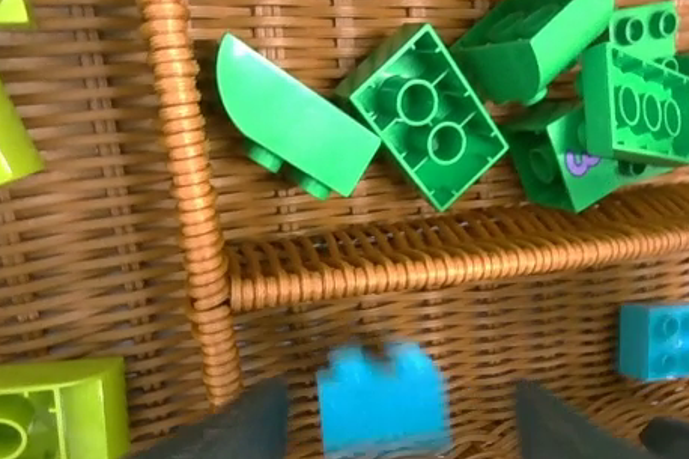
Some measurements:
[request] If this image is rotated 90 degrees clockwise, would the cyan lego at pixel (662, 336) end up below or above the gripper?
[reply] below
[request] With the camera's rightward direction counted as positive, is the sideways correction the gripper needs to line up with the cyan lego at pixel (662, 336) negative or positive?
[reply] positive
